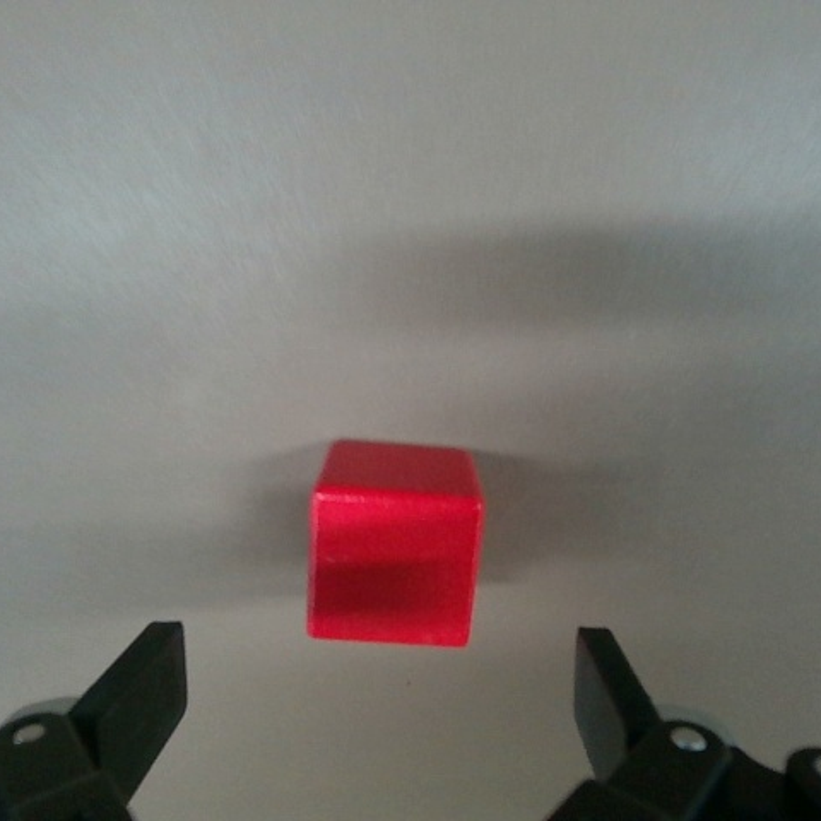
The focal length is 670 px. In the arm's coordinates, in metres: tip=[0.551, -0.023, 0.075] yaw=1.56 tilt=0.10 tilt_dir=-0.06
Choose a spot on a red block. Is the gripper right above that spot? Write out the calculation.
Red block: pixel (395, 508)
Where the gripper would land: (389, 597)
Error right in the picture ≈ 0.003 m
Error up in the picture ≈ 0.029 m
Picture right, in the arm's axes = (cos(yaw), sin(yaw)) = (cos(1.56), sin(1.56)) = (0.011, 1.000)
Picture up, in the arm's axes = (-sin(yaw), cos(yaw)) = (-1.000, 0.011)
Move = error right × picture right + error up × picture up = 0.003 × (0.011, 1.000) + 0.029 × (-1.000, 0.011) = (-0.029, 0.003) m
New position = tip + move = (0.551, -0.023) + (-0.029, 0.003) = (0.522, -0.020) m
Distance to move = √((-0.029)² + 0.003²) = 0.029 m
Lined up (within 0.02 m)? 0.029 ≥ 0.02, so no
